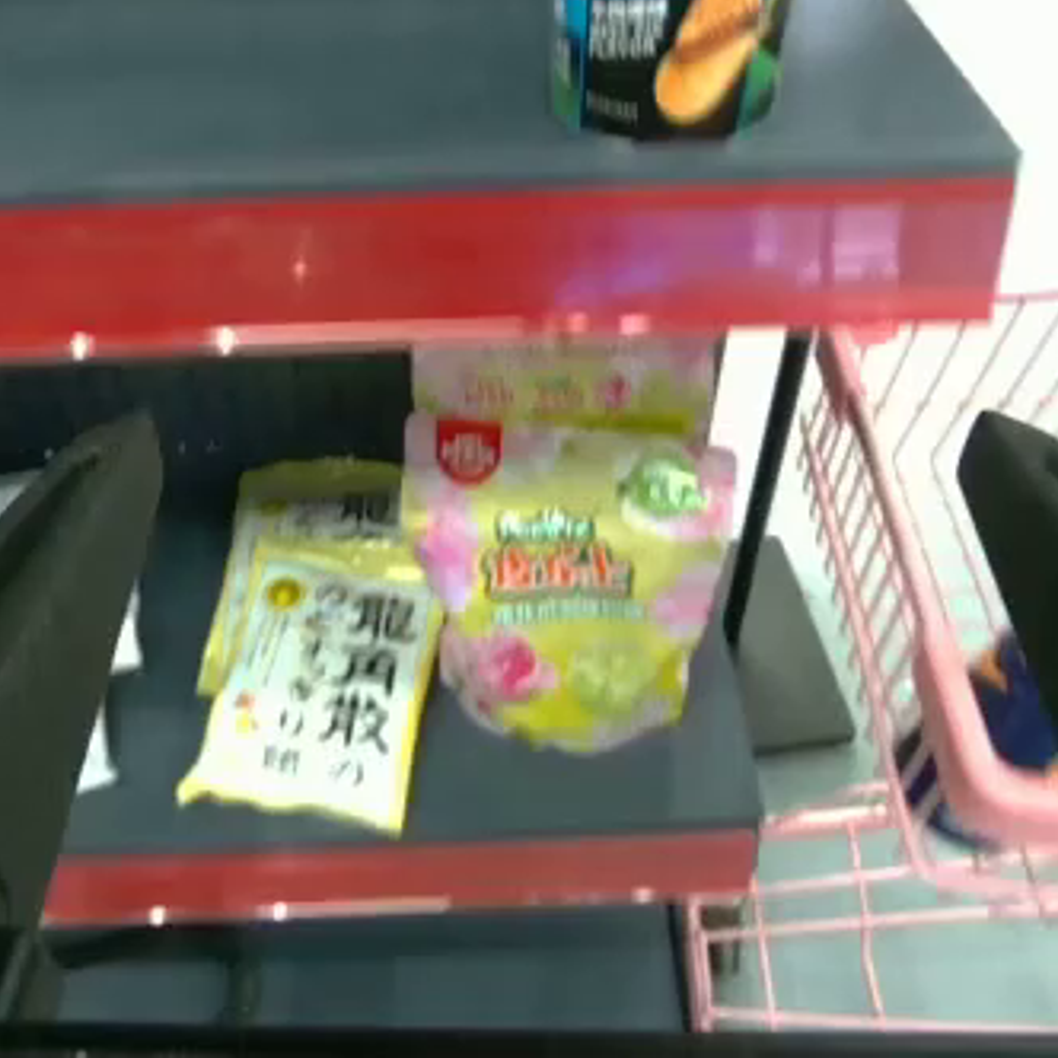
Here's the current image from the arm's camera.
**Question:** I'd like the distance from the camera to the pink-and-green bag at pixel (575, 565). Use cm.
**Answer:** roughly 55.2 centimeters

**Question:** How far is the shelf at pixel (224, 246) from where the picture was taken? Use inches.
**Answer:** roughly 11.1 inches

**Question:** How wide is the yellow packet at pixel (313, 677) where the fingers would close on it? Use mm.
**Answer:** roughly 118 millimeters

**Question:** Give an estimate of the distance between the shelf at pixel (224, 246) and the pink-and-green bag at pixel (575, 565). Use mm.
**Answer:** roughly 316 millimeters

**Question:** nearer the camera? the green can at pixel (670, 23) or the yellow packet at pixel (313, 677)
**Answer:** the green can

